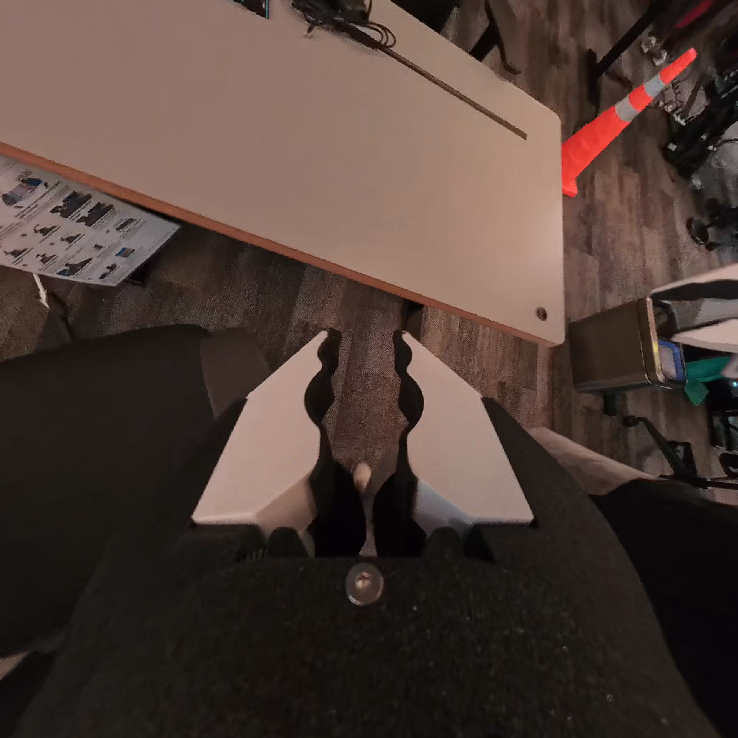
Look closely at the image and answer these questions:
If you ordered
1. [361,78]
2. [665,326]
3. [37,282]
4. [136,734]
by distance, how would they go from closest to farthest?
[136,734], [361,78], [37,282], [665,326]

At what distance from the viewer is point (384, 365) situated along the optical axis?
130.5 centimetres

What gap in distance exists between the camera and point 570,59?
2396 millimetres

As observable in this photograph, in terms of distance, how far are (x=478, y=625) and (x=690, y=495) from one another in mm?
375

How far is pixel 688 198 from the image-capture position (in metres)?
2.677

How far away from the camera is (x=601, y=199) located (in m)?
2.177

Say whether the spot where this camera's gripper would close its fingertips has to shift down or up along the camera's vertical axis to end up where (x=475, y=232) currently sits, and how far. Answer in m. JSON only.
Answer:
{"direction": "up", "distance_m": 0.300}

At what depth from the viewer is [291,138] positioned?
1.919ft

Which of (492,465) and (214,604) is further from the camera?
(492,465)

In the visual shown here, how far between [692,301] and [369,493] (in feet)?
9.832

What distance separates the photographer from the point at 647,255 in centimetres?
225.3

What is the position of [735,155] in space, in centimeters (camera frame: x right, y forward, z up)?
(390.9, 329.9, 227.5)

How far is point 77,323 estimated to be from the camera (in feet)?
3.131

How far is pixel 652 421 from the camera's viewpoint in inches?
73.59

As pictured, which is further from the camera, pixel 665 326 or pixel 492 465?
pixel 665 326

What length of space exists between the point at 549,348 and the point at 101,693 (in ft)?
6.384

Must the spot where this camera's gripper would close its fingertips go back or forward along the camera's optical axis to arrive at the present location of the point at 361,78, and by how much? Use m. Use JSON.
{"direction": "forward", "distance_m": 0.529}

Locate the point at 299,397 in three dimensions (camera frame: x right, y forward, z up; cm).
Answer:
(-2.1, 9.5, -0.9)

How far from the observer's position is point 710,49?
3635mm

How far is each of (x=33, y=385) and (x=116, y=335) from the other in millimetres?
147

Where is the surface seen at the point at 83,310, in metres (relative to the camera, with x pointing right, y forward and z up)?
(-0.890, 0.966, 0.182)

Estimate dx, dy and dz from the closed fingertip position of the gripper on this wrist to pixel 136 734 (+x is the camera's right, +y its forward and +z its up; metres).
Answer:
(-0.027, -0.116, -0.058)

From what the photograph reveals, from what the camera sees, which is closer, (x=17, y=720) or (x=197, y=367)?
(x=17, y=720)

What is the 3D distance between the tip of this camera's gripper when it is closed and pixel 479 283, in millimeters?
611

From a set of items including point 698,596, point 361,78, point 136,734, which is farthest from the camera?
point 361,78

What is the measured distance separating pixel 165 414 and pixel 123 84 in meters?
0.548

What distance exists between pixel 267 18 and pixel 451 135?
1.464ft
